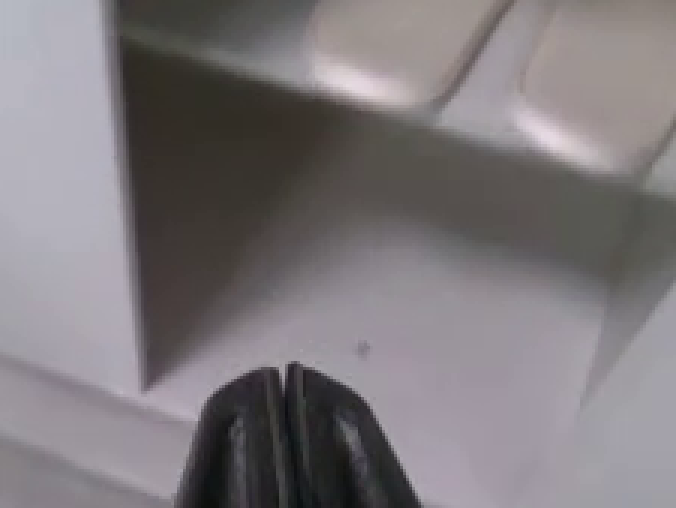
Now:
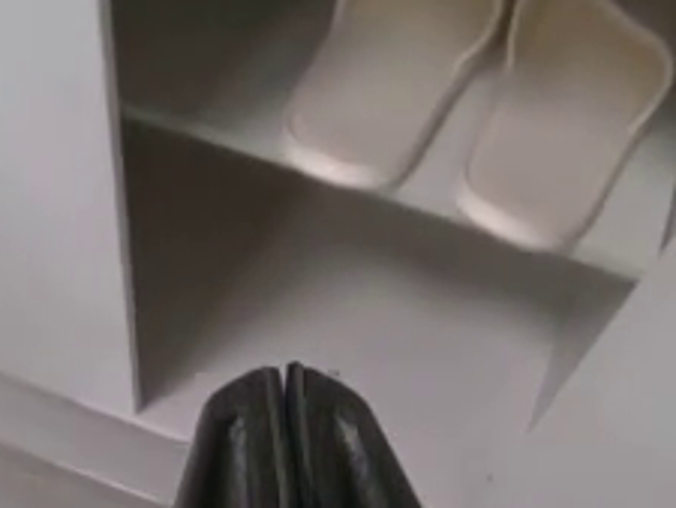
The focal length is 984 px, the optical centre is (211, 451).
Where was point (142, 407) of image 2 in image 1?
[149, 386]
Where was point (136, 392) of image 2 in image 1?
[142, 371]
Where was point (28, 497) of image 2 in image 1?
[28, 489]
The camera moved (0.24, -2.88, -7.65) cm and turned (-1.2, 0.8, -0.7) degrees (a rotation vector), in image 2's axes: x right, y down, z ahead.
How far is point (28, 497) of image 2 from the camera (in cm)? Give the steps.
Same point in image 1: (28, 489)
Lens distortion: small
Without the rotation = (28, 489) rotated by (1.2, -0.8, 0.7) degrees = (14, 466)
Parallax in y = 466 − 497 = -31 px
Pixels from centre = 466 − 451 = 15 px
Depth = (focal length × move down − pixels from centre × move ahead) / parallax = (984 × (-2.88) − 15 × (-7.65)) / (-31) = (-2833.92 − (-114.75)) / (-31) = -2719.17 / (-31) = 87.7 cm
